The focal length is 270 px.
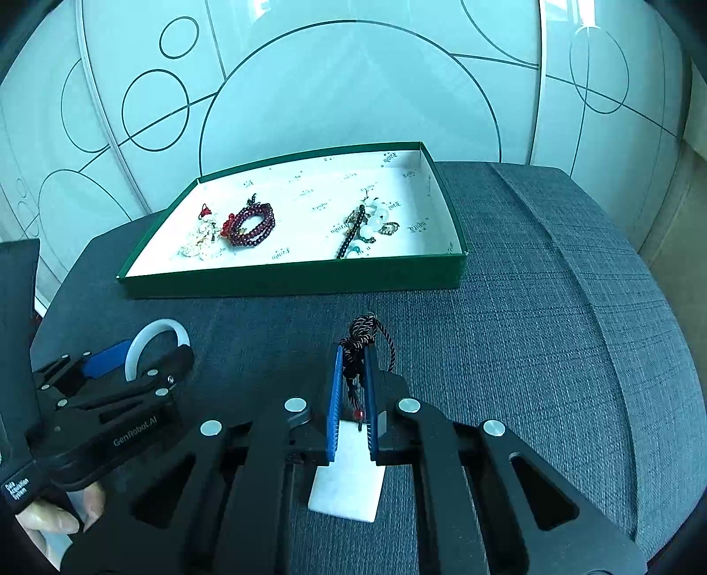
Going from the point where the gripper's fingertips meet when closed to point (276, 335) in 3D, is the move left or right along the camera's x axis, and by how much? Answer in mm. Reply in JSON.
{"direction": "left", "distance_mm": 55}

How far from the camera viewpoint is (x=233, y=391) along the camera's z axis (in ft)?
0.52

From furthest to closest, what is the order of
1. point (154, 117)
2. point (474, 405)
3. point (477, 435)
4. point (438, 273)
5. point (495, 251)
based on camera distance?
point (154, 117)
point (495, 251)
point (438, 273)
point (474, 405)
point (477, 435)

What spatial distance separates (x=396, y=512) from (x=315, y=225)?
0.24 metres

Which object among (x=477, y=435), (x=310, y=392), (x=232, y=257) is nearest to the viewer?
(x=477, y=435)

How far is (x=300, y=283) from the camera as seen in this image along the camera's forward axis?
0.19m

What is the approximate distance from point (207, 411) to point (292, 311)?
0.10 metres

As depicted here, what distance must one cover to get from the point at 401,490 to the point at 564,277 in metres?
0.20

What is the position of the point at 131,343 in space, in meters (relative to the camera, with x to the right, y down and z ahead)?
(-0.190, 0.049, 0.171)

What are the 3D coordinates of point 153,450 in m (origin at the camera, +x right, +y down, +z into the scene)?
(-0.140, 0.115, 0.125)

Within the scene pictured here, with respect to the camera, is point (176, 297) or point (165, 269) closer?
point (176, 297)

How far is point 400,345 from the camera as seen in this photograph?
168 millimetres

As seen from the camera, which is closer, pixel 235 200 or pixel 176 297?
pixel 176 297

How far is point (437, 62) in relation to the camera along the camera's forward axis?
26.0cm

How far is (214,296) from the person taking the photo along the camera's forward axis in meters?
0.21

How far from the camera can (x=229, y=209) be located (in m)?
0.32

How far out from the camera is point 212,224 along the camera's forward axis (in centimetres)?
27.4

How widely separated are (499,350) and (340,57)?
0.37m

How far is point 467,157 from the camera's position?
367mm

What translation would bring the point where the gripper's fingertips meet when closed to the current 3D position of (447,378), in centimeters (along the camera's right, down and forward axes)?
(5.5, 1.8, 1.9)

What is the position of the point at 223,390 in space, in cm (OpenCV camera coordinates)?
(-8.7, 7.0, 15.8)

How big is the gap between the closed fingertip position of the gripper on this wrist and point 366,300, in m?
0.07

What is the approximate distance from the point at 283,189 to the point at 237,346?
0.732 feet

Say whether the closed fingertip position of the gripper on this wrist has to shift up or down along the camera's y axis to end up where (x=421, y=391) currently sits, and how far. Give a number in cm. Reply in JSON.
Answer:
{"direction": "down", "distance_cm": 2.4}

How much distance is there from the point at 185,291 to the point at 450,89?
1.339ft

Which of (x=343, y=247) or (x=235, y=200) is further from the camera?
(x=235, y=200)

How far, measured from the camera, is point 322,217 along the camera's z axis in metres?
0.27
